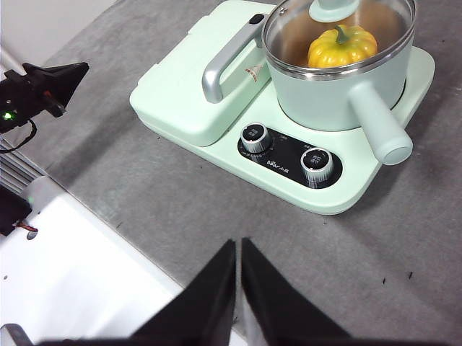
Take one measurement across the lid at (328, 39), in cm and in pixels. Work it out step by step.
Physical span ≈ 14.8 cm
Endpoints: (263, 39), (410, 39)
Apparent span = 410 - 263 = 147 px
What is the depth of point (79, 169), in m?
0.555
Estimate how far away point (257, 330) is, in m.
0.088
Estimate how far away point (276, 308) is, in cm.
7.6
